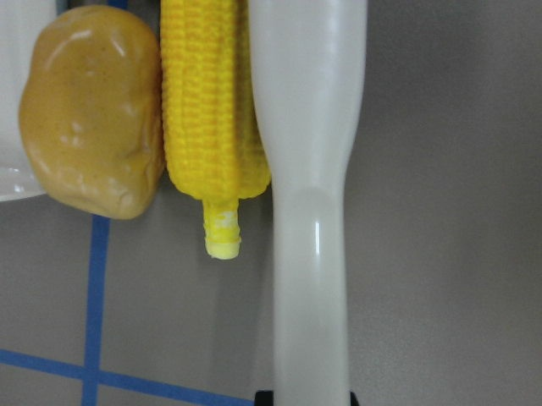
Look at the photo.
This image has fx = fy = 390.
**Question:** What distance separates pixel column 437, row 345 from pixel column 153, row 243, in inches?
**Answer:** 7 in

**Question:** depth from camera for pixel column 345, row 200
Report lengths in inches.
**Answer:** 8 in

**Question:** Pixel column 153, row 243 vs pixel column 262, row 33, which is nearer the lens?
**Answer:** pixel column 262, row 33

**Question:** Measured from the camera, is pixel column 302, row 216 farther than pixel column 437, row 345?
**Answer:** no

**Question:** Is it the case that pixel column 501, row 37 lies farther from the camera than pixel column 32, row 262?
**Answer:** no

